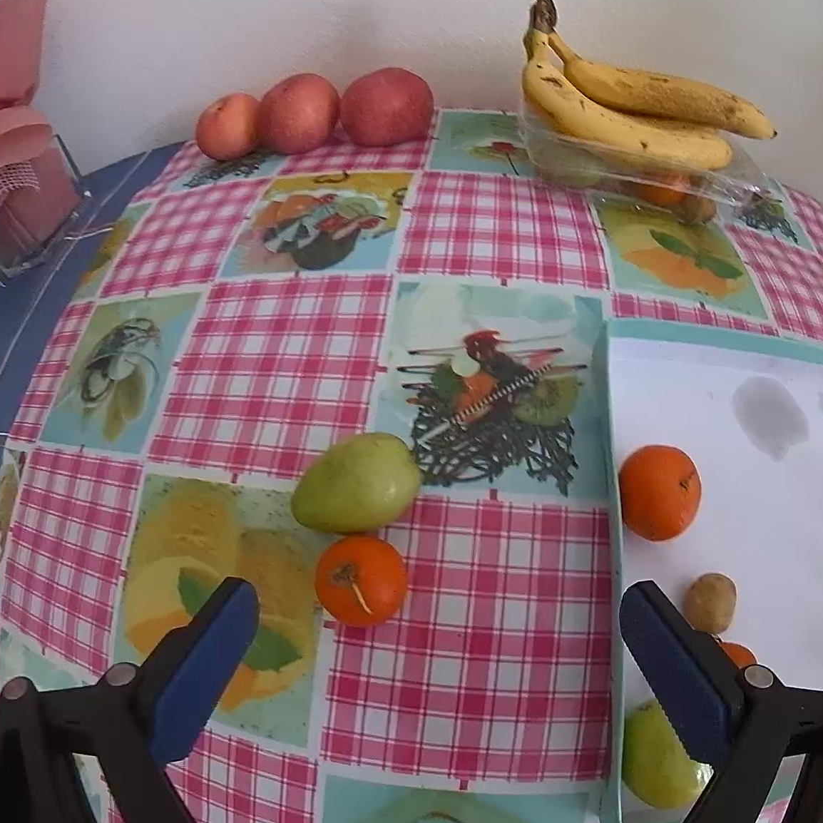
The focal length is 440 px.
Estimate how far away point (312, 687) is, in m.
0.161
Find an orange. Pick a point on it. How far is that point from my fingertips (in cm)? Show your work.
Where the fingertips would meet: pixel (434, 567), depth ≈ 13.1 cm
Orange: pixel (360, 581), depth ≈ 14.9 cm
Forward = object depth - fingertip depth = 14.9 - 13.1 = 1.8 cm
Right of the fingertips ≈ -2.6 cm
Down from the fingertips ≈ 1.1 cm
Straight-line distance = √(forward² + right² + down²) = √(1.8² + (-2.6)² + 1.1²) = 3.3 cm
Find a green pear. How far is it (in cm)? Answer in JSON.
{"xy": [356, 492], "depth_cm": 16.1}
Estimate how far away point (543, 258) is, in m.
0.233
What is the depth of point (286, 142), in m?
0.286
